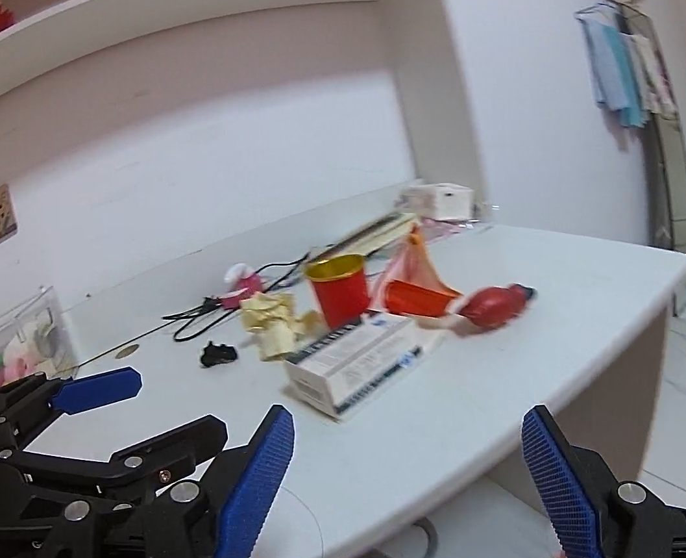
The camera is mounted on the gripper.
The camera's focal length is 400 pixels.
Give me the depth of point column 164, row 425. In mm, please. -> 365 millimeters.
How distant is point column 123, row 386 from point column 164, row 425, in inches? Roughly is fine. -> 7 inches.
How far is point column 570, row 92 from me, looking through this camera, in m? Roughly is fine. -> 1.07 meters.
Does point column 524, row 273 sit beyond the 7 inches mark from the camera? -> Yep.
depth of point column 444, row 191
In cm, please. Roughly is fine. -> 70 centimeters.
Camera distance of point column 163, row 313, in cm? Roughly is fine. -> 67 centimeters.
